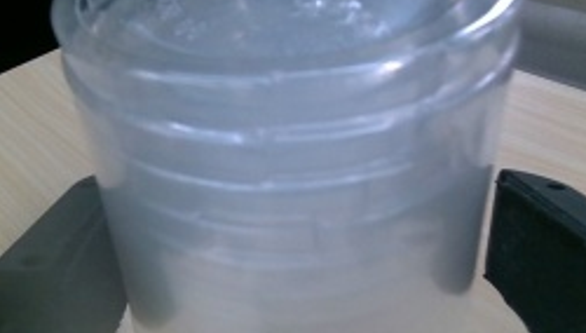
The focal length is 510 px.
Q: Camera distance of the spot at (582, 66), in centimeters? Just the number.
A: 140.8
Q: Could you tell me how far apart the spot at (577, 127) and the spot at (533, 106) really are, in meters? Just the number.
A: 0.032
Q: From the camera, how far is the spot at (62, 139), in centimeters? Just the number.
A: 34.8
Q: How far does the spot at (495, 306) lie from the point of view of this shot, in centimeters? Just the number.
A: 23.8
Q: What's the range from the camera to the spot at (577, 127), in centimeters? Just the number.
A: 33.5
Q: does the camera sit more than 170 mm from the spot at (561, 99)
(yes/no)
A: Yes
